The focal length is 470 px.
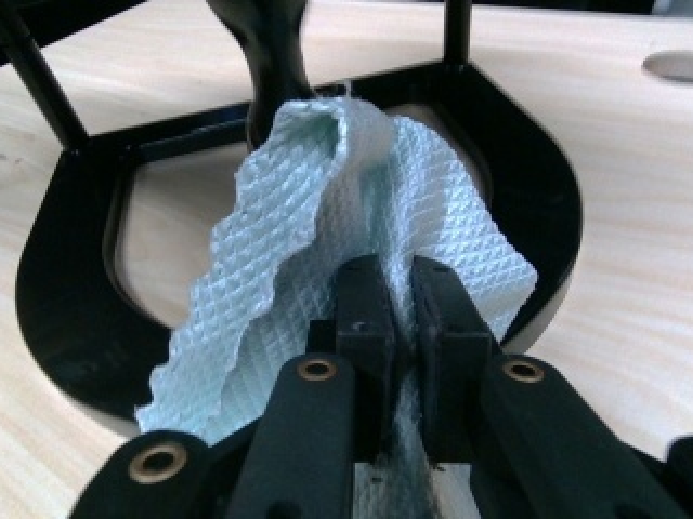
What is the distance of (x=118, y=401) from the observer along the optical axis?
159mm

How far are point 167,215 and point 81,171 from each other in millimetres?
62

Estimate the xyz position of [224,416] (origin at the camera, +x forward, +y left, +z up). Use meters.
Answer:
(0.100, 0.026, -0.033)

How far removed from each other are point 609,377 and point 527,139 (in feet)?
0.441

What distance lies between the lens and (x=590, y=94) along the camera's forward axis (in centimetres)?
29.4

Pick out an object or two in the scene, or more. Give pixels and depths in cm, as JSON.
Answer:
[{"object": "pale cloth", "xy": [321, 269], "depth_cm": 9.9}]

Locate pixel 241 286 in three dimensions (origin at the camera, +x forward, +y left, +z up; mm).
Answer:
(98, 22, -6)

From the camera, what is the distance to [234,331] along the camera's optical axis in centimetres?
10.0

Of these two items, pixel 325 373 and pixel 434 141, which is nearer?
pixel 325 373

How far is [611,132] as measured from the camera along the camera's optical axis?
0.261 metres

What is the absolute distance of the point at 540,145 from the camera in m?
0.240

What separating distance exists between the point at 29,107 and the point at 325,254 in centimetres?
39.5

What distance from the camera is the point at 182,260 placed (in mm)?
227

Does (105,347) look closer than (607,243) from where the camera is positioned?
Yes

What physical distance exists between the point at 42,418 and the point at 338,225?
15.2 centimetres

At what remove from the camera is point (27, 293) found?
20.2 centimetres

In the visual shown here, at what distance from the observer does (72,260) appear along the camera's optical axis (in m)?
0.216

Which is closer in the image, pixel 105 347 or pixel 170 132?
pixel 105 347
